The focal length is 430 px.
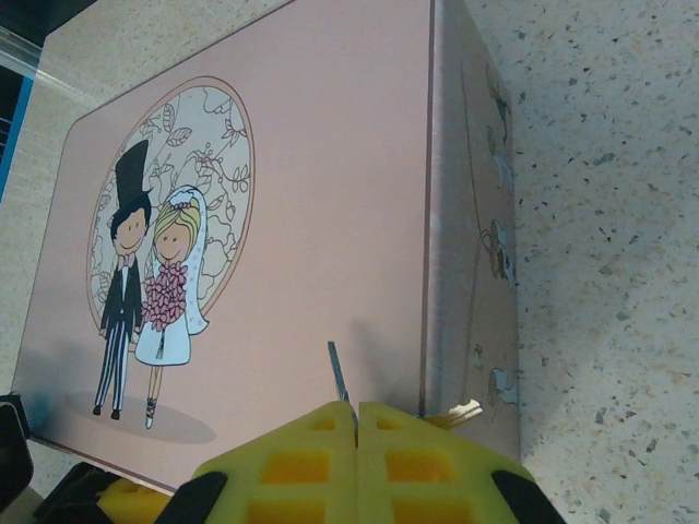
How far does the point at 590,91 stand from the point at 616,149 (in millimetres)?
29

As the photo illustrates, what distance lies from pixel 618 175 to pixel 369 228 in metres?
0.109

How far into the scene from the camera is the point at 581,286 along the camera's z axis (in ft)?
0.527

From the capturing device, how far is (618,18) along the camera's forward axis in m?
0.173

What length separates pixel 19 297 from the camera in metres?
0.470

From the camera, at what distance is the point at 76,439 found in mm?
188

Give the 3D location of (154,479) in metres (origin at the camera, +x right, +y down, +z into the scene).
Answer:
(-0.070, 0.076, 0.151)

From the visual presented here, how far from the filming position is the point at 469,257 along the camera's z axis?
128mm

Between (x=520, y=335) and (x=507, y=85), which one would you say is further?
(x=507, y=85)

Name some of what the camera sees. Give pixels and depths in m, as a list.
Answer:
- cartoon couple (147, 284): 0.175 m
- key (336, 377): 0.113 m

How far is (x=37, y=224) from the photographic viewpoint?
483 mm

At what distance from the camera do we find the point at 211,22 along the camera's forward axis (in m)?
0.356

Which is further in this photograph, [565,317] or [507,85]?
[507,85]

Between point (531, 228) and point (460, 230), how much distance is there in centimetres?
6.9

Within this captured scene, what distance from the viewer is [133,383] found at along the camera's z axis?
0.555ft

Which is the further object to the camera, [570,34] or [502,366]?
[570,34]

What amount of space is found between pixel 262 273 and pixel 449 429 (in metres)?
0.073

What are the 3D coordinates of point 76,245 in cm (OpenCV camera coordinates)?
(-14.4, -1.1, 22.3)
